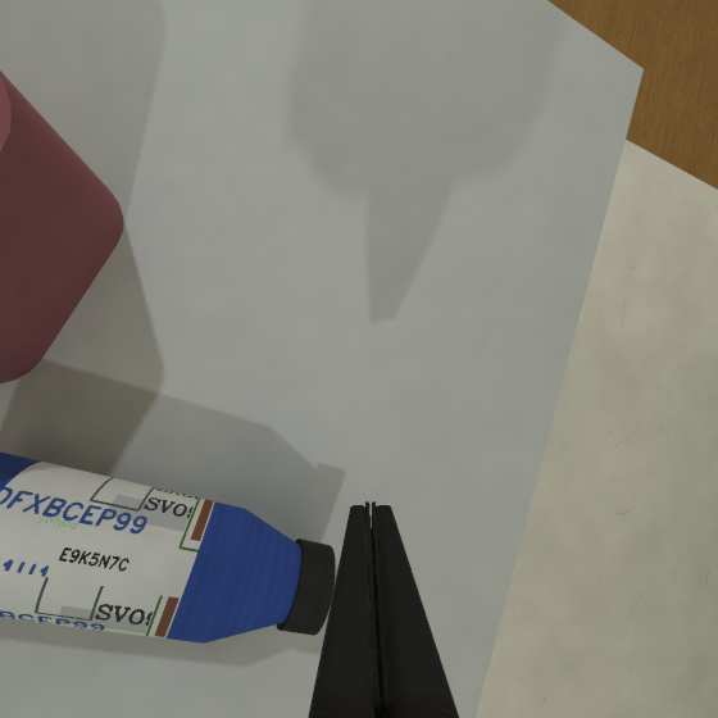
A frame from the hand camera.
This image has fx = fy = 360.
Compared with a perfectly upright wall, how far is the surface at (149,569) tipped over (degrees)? 70
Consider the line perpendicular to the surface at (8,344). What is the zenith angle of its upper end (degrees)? 90
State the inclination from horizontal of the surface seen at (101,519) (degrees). 49
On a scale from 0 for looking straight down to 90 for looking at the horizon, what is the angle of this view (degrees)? 16
